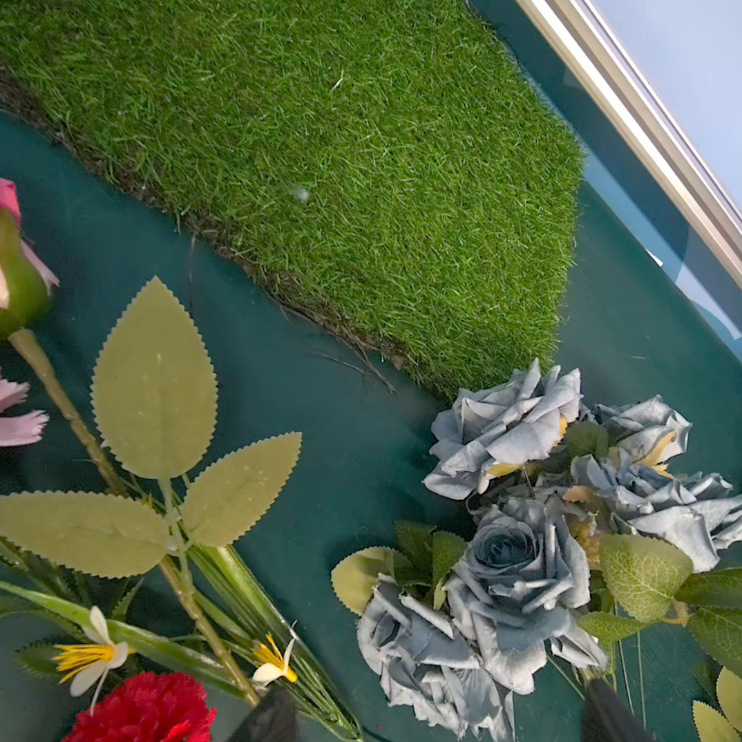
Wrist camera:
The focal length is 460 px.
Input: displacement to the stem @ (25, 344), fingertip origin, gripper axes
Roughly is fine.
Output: From the current fingertip position, the stem @ (25, 344) is reached by moving 154 millimetres to the left, 34 millimetres up and 105 millimetres forward.
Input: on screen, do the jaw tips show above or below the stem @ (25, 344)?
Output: In the photo, the jaw tips are below the stem @ (25, 344).
